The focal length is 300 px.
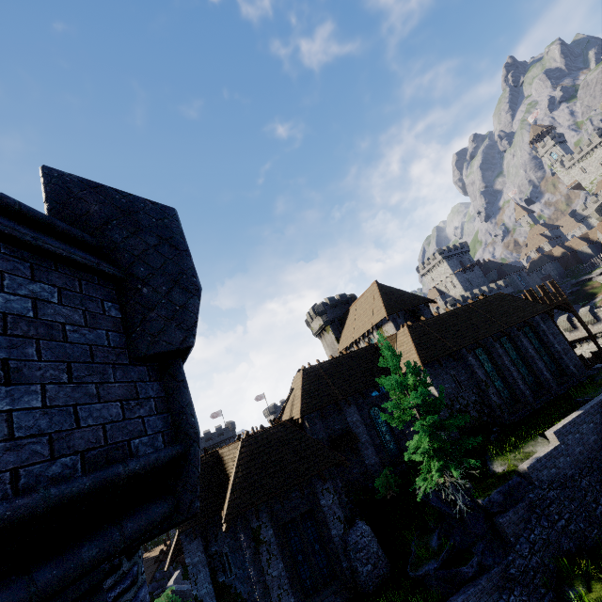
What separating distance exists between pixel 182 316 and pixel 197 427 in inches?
42.3

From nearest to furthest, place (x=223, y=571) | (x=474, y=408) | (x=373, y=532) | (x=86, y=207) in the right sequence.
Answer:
(x=86, y=207)
(x=223, y=571)
(x=373, y=532)
(x=474, y=408)

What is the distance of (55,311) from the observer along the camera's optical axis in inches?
84.9

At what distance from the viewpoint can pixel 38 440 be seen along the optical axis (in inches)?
66.7

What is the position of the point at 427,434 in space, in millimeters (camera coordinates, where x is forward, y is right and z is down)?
(15234, 6403, 6736)

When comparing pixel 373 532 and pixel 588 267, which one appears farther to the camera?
pixel 588 267

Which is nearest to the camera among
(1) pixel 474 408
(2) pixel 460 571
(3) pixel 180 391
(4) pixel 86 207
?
(3) pixel 180 391

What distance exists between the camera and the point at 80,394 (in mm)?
2053

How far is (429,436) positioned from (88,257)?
53.4 feet

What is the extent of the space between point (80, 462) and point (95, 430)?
0.72 ft

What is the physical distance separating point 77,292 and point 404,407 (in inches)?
658

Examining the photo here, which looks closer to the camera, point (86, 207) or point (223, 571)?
point (86, 207)

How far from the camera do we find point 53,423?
71.2 inches

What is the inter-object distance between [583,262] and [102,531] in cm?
10675

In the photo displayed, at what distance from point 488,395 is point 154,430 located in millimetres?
25265

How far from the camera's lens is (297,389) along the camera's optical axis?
23969mm

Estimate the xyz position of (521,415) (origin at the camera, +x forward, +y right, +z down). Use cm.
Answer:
(2181, 1598, 828)

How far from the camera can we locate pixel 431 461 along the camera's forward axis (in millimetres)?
15414

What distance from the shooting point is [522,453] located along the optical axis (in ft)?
57.2

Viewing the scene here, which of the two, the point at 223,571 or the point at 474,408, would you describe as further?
the point at 474,408

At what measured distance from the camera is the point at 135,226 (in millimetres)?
3262

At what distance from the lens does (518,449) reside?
706 inches

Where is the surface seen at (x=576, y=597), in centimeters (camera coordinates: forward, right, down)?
(1163, 1063, 1147)
